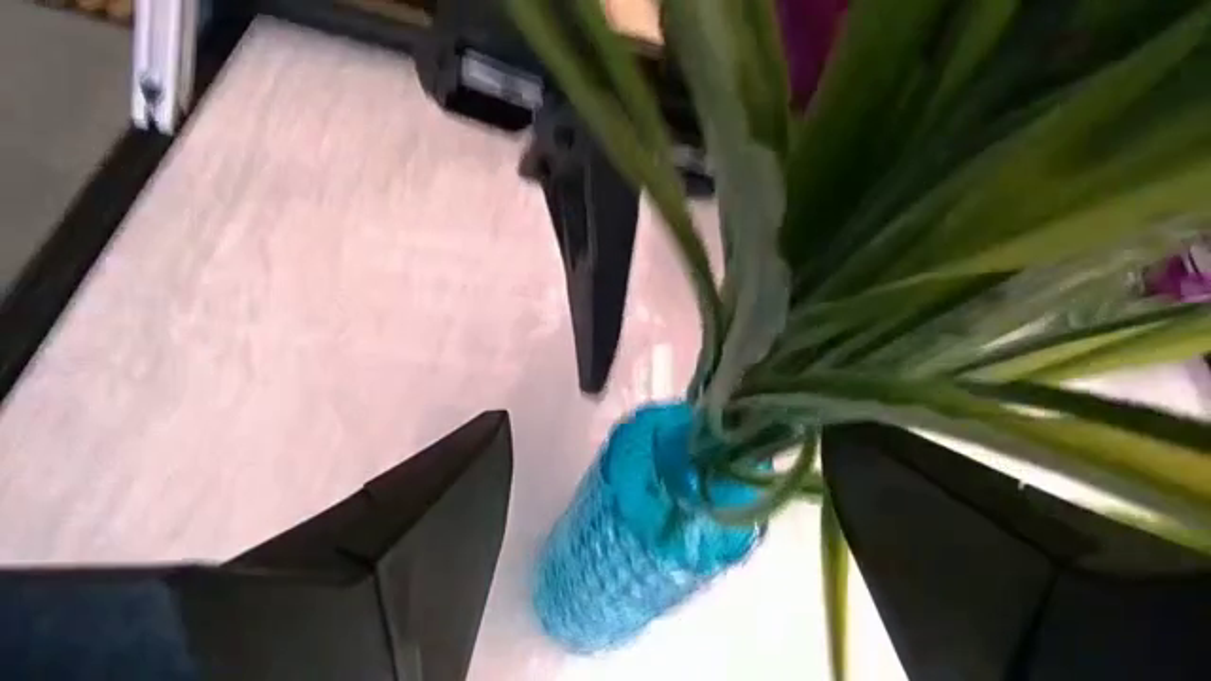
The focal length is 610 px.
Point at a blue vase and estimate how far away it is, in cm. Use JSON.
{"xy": [636, 549], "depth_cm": 17.0}
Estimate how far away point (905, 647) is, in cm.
8.2
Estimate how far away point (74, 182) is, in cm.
30.6
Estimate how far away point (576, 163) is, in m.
0.172
